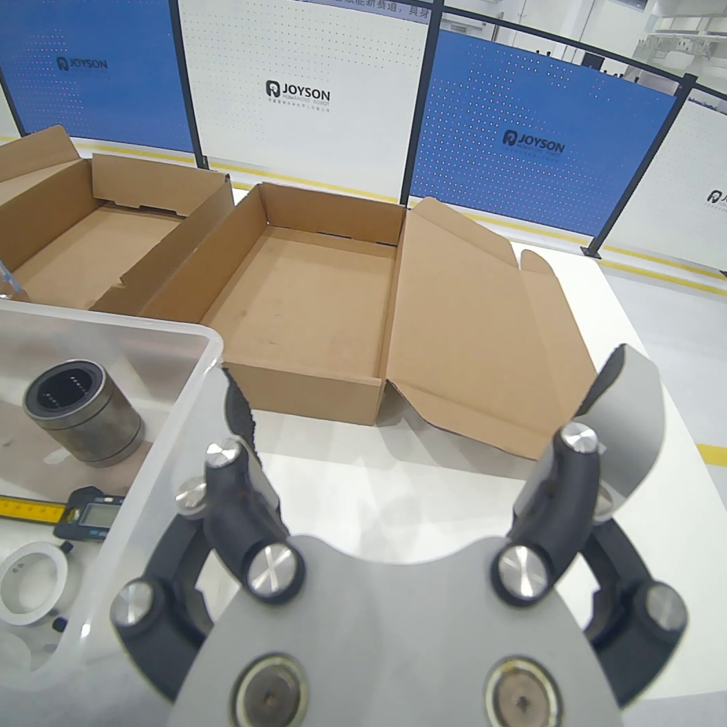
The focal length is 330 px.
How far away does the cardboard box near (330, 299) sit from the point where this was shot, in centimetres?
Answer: Approximately 41.4 cm.
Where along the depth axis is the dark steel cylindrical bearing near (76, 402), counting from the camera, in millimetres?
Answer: About 203 mm from the camera.
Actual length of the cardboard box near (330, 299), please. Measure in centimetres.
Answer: It measures roughly 48.4 cm.
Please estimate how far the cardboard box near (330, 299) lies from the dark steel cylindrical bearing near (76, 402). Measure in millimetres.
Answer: Just about 263 mm.
